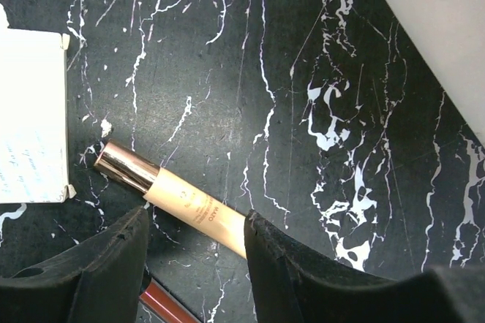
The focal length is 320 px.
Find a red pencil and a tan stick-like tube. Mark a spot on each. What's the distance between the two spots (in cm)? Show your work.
Red pencil: at (176, 318), depth ~ 17.8 cm
Tan stick-like tube: at (188, 205), depth ~ 16.9 cm
Gap across the image ~ 6.5 cm
Depth gap = 17.8 - 16.9 = 0.9 cm
Total distance = sqrt(gap across the image**2 + depth gap**2) = sqrt(6.5**2 + 0.9**2) = 6.6 cm
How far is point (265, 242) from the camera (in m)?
0.101
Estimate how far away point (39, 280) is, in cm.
6.5
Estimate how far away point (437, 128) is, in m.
0.220
